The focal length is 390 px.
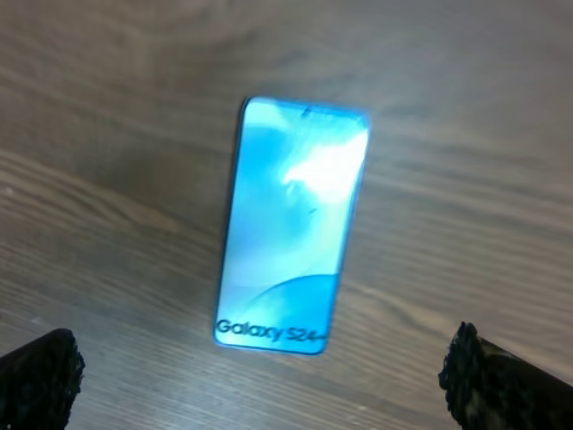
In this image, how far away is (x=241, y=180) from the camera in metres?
0.233

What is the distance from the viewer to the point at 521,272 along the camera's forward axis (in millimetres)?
272

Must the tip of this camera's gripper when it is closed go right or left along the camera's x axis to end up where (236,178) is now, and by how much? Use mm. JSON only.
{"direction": "left", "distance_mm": 25}

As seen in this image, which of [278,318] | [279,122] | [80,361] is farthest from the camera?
[278,318]

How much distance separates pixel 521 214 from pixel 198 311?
22.4 centimetres

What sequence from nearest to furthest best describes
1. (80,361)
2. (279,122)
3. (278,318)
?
1. (80,361)
2. (279,122)
3. (278,318)

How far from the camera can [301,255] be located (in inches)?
9.61

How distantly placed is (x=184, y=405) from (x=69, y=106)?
0.207 metres

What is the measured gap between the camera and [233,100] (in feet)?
0.761

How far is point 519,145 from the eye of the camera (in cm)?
25.6

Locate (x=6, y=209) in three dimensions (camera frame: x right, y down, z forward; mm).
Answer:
(-171, -3, 229)

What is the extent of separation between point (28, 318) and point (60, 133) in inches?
4.76

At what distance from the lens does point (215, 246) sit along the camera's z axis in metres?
0.246

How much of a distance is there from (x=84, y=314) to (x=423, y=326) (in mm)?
228

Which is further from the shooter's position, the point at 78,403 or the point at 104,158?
the point at 78,403

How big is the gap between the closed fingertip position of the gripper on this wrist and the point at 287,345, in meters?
0.167

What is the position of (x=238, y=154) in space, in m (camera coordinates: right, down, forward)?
(-0.029, -0.036, 0.231)

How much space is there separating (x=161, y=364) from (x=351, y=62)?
0.752ft

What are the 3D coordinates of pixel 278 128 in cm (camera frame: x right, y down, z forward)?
(-0.5, -5.1, 22.9)

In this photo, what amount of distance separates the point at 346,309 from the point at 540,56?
0.661 ft

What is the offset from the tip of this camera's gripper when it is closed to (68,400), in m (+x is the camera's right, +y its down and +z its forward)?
(-0.047, 0.010, -0.006)

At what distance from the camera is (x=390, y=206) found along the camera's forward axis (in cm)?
25.4

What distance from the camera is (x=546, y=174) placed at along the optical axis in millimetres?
261

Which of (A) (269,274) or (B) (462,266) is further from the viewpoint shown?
(B) (462,266)

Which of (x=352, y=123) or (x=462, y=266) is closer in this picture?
(x=352, y=123)

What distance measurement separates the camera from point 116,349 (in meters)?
0.251

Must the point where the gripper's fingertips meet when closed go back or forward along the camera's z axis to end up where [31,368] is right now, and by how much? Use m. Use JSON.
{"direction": "back", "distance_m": 0.020}
